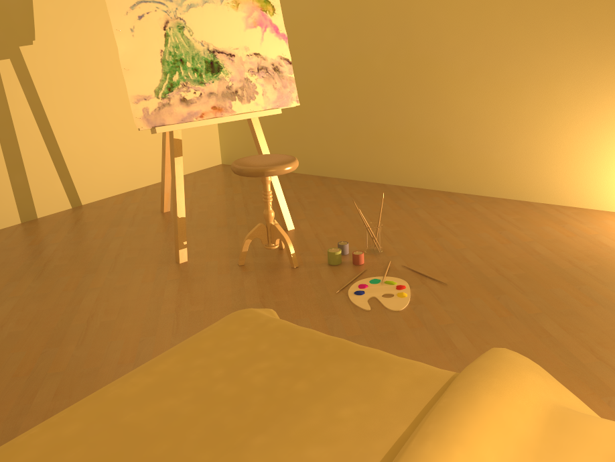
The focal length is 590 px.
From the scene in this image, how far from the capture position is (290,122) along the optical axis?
16.5ft

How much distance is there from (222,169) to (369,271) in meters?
2.74

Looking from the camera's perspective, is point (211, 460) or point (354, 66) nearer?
point (211, 460)

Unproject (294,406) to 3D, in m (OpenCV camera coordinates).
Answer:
(-0.03, 0.38, 1.27)

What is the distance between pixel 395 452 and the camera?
3.66 feet

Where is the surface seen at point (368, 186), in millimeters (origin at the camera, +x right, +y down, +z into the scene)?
(474, -347, 4600)

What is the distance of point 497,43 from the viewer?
12.5 ft

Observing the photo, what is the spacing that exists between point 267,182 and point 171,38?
2.99 ft

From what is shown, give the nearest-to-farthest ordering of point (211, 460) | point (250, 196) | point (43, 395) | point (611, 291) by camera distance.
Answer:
point (211, 460)
point (43, 395)
point (611, 291)
point (250, 196)

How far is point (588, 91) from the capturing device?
3583 millimetres

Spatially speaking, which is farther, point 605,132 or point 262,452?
point 605,132

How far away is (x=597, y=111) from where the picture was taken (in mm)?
3586

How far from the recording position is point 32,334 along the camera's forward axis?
8.42ft

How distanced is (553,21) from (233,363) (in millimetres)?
3136

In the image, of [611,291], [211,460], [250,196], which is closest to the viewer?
[211,460]

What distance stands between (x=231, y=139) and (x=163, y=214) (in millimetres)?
1540

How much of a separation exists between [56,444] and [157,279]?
6.25 ft

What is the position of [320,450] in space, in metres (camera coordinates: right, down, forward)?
(0.03, 0.42, 1.13)

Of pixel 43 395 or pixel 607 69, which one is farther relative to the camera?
pixel 607 69

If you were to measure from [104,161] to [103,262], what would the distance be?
60.2 inches

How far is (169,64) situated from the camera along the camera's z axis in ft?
10.3

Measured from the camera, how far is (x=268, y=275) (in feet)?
9.99

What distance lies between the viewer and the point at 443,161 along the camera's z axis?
14.1 feet
